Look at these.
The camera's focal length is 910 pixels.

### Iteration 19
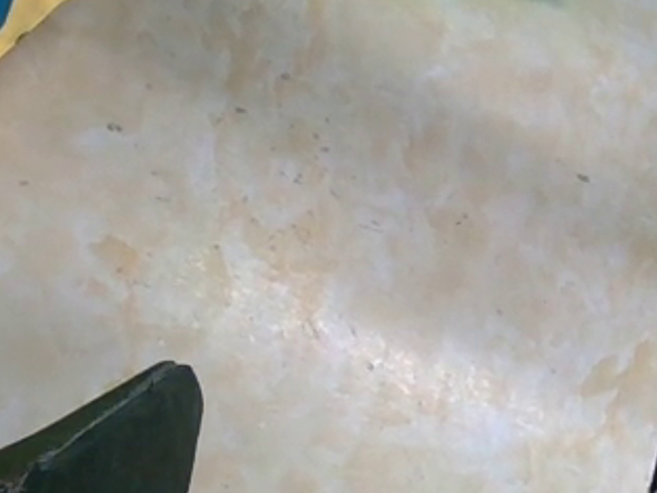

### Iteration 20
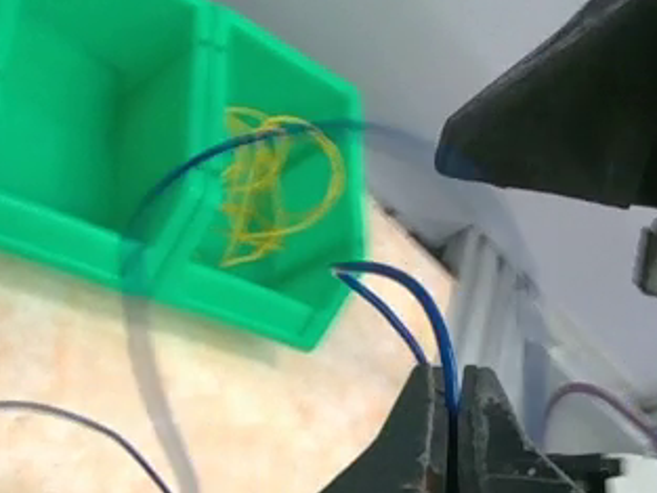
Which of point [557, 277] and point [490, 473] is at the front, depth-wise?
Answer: point [490, 473]
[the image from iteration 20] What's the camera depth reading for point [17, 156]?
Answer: 52.1 centimetres
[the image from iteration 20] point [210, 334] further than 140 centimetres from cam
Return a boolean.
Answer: false
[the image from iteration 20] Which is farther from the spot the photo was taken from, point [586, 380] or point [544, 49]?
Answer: point [586, 380]
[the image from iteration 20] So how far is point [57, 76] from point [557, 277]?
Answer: 47.8 centimetres
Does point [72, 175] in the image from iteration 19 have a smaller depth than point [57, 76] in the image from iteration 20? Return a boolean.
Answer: true
